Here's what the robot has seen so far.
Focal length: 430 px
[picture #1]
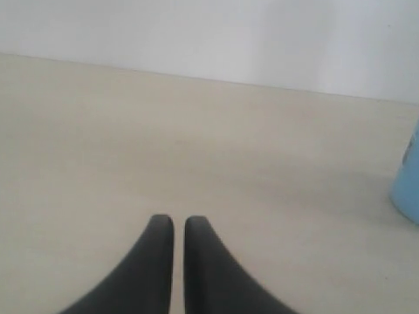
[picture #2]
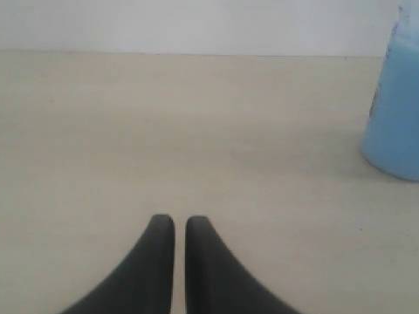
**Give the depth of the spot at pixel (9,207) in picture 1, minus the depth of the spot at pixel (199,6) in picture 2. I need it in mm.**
-236

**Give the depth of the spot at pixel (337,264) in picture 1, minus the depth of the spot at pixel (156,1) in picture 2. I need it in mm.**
-258

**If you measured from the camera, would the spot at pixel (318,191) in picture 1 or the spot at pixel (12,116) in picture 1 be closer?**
spot at pixel (318,191) in picture 1

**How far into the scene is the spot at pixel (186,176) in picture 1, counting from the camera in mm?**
459

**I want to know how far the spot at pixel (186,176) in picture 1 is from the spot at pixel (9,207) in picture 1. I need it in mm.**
176

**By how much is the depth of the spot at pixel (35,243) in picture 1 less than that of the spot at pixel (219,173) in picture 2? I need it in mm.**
63

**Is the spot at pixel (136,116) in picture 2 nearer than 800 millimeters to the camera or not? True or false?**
True.

